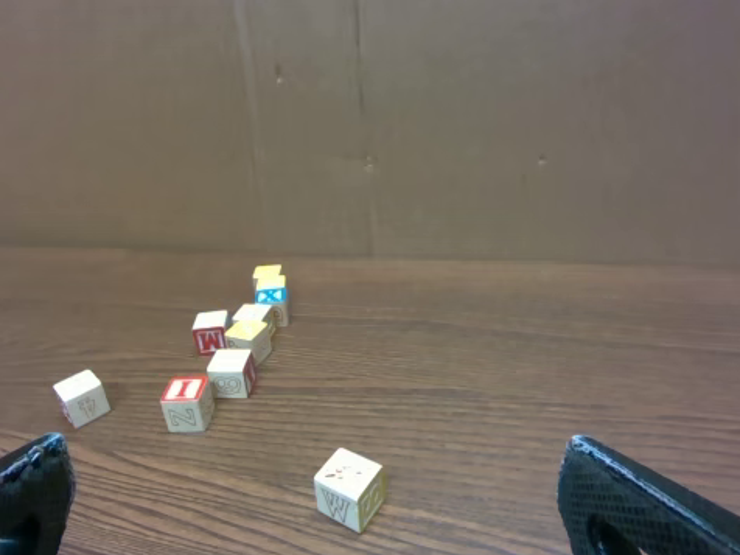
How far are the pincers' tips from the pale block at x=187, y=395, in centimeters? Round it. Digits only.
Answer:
30
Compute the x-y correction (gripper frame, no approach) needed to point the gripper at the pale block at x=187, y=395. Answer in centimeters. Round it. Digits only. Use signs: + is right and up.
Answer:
(-10, -16)
